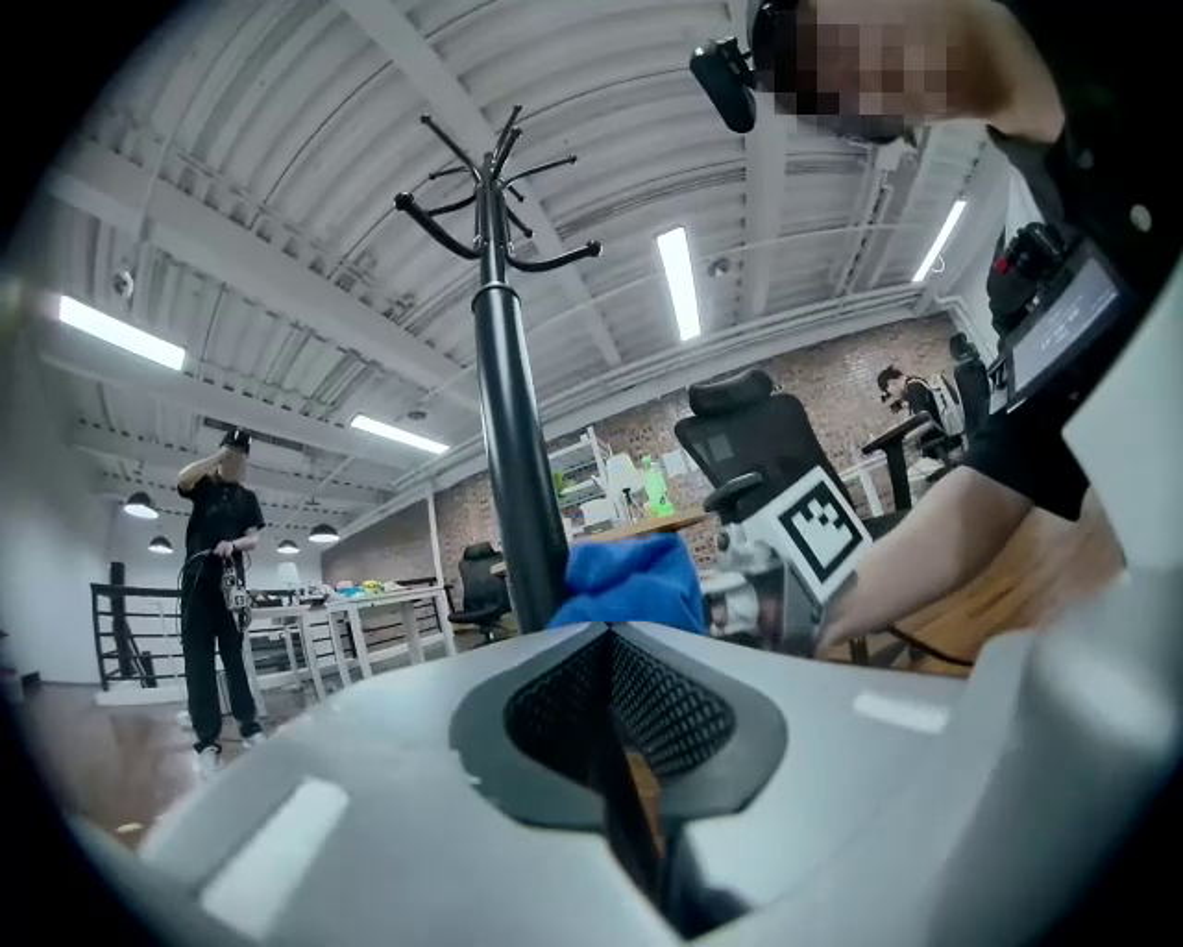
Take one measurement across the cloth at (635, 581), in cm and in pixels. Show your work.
Real span ≈ 8.3 cm
Endpoints: (567, 578), (698, 585)
Span in pixels = √((698 - 567)² + (585 - 578)²) = 131 px
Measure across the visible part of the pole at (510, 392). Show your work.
Real span ≈ 4.3 cm
Endpoints: (481, 398), (532, 389)
Span in pixels = √((532 - 481)² + (398 - 389)²) = 52 px
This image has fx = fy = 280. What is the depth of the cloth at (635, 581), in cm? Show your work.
Distance = focal length · real span / span in pixels = 280 · 8.3 / 131 = 17.7 cm
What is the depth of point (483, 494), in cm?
402.1
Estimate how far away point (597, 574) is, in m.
0.174
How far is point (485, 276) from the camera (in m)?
0.260
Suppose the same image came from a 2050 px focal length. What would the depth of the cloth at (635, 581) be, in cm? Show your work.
Distance = focal length · real span / span in pixels = 2050 · 8.3 / 131 = 129.9 cm
